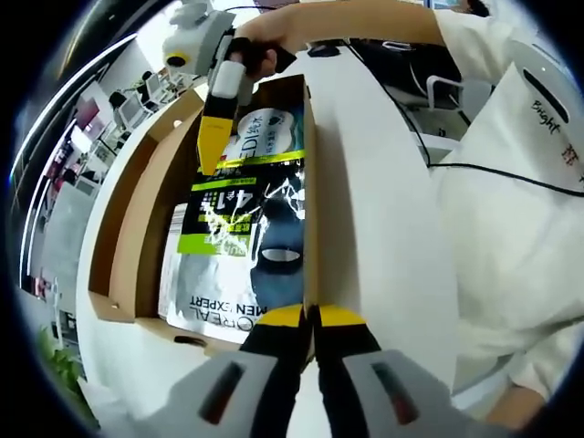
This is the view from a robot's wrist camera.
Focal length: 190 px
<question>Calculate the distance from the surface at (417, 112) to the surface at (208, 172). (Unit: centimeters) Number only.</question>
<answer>154.7</answer>
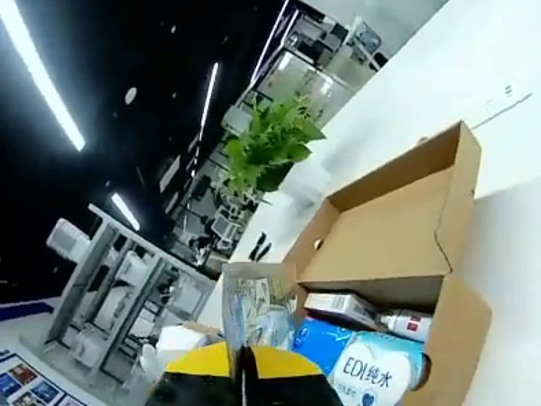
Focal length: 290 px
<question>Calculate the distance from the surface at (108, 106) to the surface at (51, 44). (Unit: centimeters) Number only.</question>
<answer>127.0</answer>
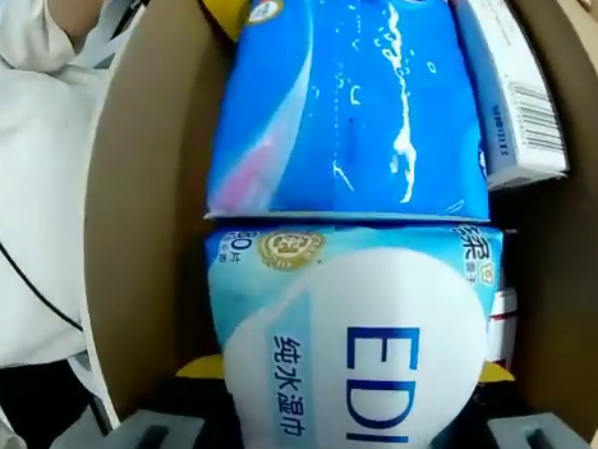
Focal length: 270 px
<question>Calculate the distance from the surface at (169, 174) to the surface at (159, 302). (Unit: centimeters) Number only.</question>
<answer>4.5</answer>
